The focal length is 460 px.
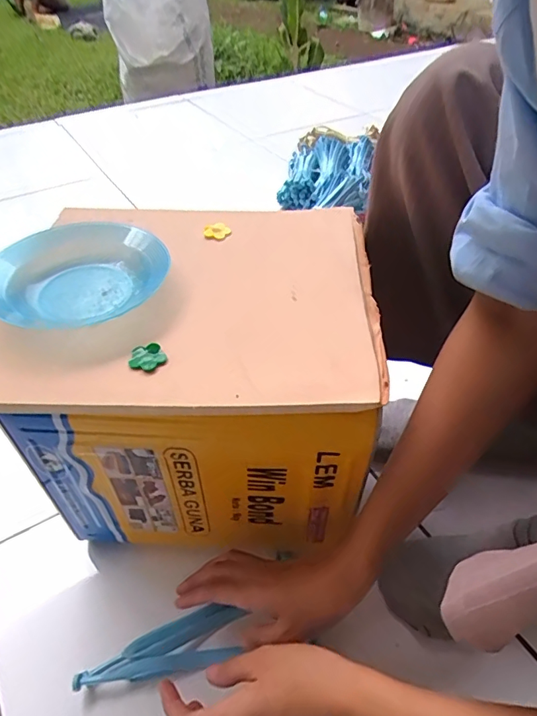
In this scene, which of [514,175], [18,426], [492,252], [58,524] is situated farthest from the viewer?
[58,524]

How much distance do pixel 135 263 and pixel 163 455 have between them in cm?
14.7

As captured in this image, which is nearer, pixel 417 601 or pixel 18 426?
pixel 18 426

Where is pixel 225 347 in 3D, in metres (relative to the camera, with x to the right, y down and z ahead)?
(-0.029, -0.007, 0.313)

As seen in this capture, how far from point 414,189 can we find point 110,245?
0.25 m

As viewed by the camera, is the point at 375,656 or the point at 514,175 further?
the point at 375,656

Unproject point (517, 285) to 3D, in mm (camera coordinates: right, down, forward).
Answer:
(148, -43, 276)

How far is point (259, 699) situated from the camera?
279mm

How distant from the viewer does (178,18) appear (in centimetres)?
146.7

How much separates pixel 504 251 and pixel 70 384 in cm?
27.1

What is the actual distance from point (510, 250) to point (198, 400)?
202mm

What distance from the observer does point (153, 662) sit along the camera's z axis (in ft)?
1.26

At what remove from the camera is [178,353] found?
0.31 metres

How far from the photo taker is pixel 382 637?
16.03 inches

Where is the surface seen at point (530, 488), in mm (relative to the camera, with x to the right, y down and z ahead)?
(291, 144, 514)

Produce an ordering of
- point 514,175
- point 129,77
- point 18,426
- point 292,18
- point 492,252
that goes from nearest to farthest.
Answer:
point 514,175 < point 492,252 < point 18,426 < point 129,77 < point 292,18

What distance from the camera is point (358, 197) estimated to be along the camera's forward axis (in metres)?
0.83

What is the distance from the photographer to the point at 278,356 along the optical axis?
30.8 centimetres

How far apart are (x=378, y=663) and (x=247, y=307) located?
32.4cm

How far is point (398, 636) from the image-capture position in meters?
0.41

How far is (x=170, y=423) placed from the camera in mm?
302

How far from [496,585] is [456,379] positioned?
14.3 cm
